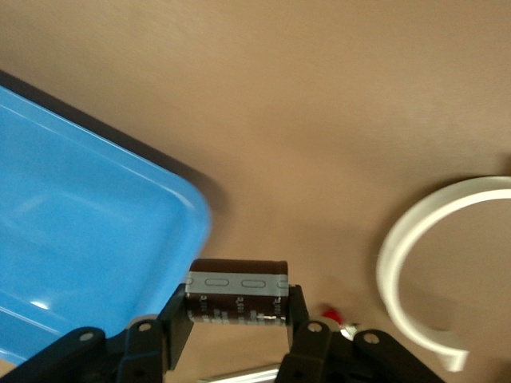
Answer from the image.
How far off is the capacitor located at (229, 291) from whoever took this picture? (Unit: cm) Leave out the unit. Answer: 14
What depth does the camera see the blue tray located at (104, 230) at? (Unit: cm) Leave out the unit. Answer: 28
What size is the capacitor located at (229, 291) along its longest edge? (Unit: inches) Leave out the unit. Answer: 2
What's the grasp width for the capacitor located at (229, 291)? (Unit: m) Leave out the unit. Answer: 0.03
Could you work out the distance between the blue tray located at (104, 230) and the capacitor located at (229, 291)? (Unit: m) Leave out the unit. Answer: 0.19
